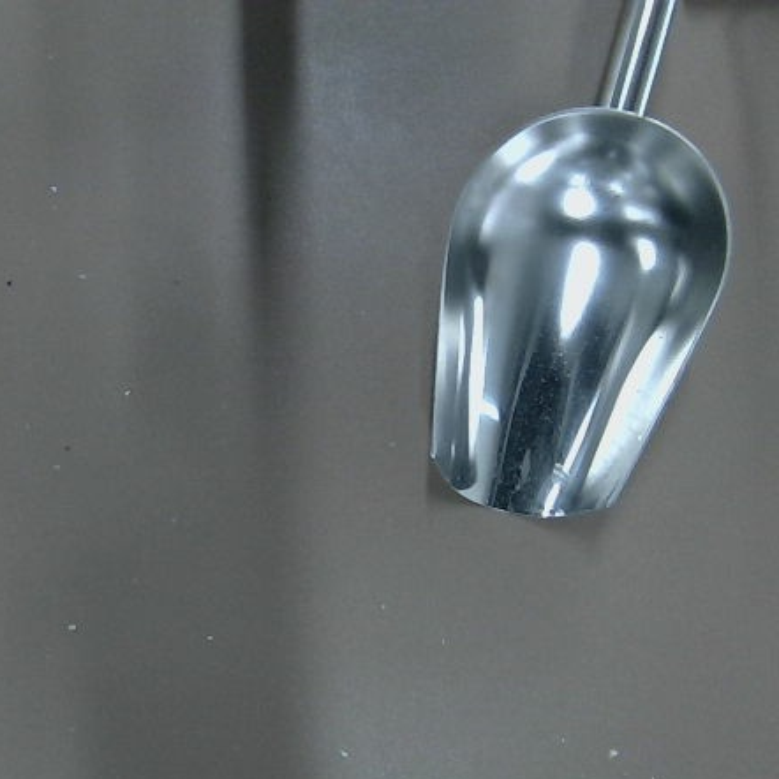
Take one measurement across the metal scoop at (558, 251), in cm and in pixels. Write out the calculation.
Physical size ≈ 9.8 cm
Endpoints: (450, 233), (725, 279)
Size in the image = √((725 − 450)² + (279 − 233)²) = 279 px
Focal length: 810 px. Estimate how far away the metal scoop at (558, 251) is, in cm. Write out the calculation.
Distance from the camera = focal length × physical size / size in the image = 810 × 9.8 / 279 = 28.5 cm
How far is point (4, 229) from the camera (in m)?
0.342
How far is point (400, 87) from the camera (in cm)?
33.8
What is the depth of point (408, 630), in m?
0.322
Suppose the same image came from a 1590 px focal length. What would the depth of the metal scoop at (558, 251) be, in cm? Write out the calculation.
Distance from the camera = focal length × physical size / size in the image = 1590 × 9.8 / 279 = 55.8 cm
